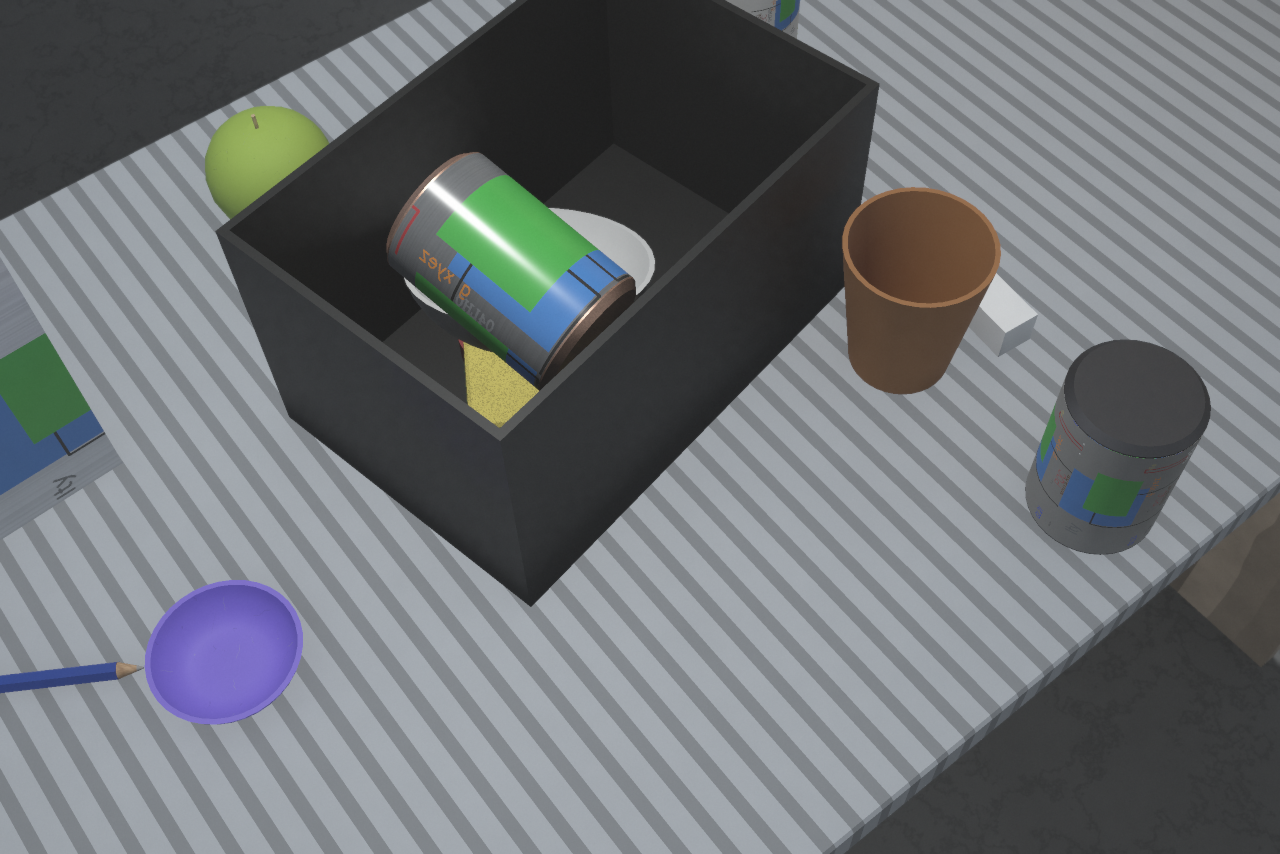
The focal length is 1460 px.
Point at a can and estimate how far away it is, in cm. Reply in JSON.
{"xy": [506, 267], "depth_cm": 70.4}
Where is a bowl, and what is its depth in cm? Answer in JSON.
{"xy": [224, 652], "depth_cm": 79.5}
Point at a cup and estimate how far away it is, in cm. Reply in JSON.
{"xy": [916, 267], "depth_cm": 88.2}
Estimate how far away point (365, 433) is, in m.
0.802
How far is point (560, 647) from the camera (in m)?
0.797
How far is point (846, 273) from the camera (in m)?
0.822
